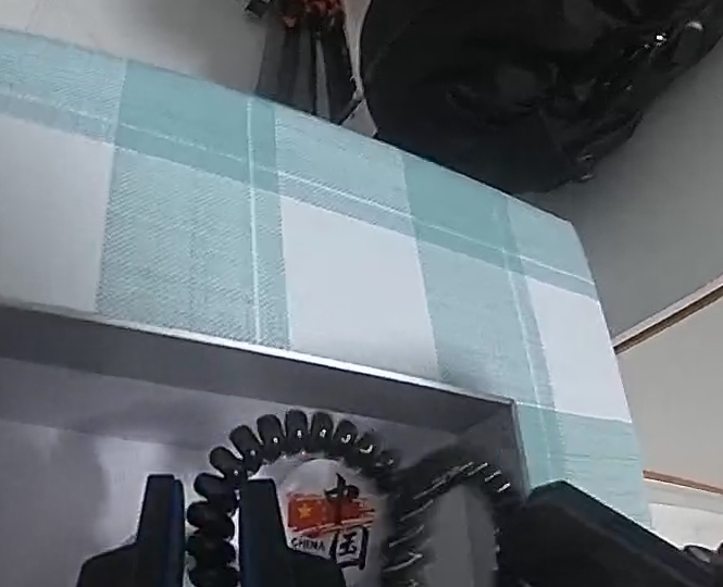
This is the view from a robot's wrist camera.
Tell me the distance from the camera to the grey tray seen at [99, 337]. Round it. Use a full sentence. The distance between the camera and the grey tray seen at [99, 337] comes out to 13 centimeters.
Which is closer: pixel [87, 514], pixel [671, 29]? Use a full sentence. In the comparison between pixel [87, 514] and pixel [671, 29], the closer to the camera is pixel [87, 514].
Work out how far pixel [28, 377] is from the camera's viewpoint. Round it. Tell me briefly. The scene depth at pixel [28, 377] is 14 centimeters.
